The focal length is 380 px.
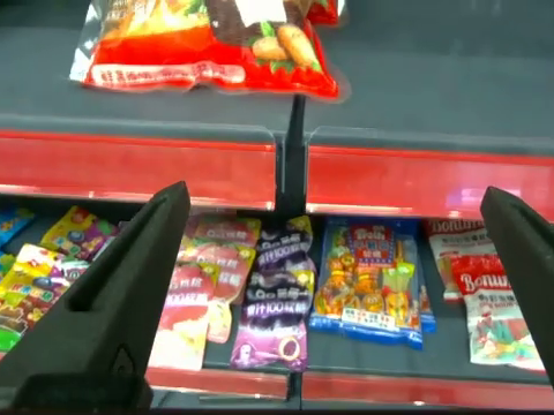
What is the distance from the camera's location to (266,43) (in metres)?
0.24

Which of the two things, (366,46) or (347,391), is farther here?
(347,391)

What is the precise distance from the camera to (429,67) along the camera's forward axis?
27.8cm

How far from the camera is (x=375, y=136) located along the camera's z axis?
215mm

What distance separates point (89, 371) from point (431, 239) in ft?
2.12

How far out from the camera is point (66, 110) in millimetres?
244

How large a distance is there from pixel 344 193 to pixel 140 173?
12.2 cm

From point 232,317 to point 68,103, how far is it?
408 millimetres

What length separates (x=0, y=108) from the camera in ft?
0.81

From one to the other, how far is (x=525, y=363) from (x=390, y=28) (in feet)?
1.57

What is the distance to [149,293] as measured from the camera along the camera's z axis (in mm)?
97

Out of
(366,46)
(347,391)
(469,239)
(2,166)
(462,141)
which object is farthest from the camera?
(469,239)

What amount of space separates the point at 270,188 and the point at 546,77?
220 mm

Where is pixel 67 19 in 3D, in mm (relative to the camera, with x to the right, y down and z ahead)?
(-178, -161, 345)

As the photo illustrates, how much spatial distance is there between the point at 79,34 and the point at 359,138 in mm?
253

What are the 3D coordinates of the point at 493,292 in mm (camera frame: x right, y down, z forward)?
(328, 129, 550)

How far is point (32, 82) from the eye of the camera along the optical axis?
27.1cm

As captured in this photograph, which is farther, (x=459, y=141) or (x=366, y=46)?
(x=366, y=46)

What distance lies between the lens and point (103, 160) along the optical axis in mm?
236

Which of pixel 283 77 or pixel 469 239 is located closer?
pixel 283 77

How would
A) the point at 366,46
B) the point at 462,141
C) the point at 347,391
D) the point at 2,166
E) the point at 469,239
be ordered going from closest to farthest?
the point at 462,141, the point at 2,166, the point at 366,46, the point at 347,391, the point at 469,239

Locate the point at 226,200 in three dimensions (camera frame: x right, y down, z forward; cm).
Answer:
(-3.0, -0.4, 23.5)

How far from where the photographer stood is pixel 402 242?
0.61m
